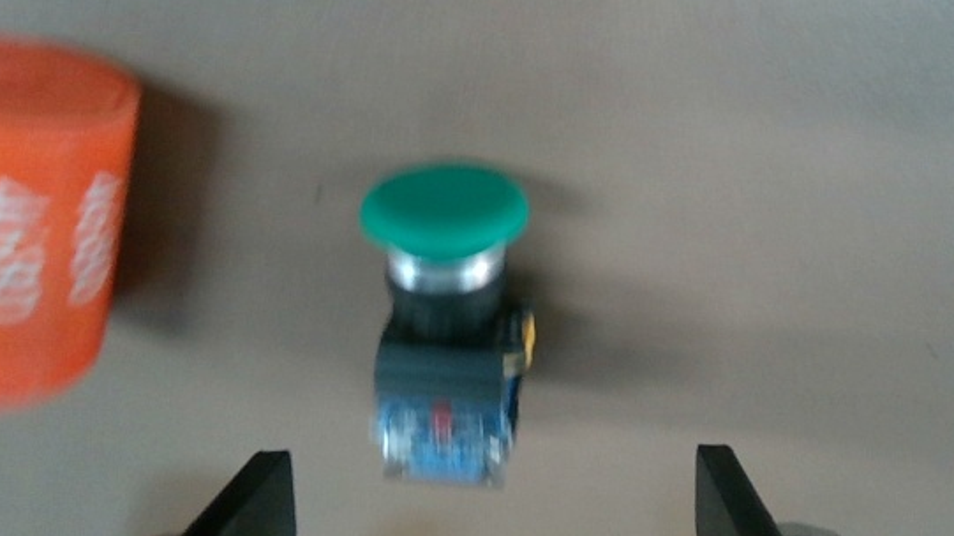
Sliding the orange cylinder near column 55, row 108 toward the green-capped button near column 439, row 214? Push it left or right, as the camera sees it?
Right
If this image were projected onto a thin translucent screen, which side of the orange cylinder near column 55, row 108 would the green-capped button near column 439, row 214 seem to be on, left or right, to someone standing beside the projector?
Right
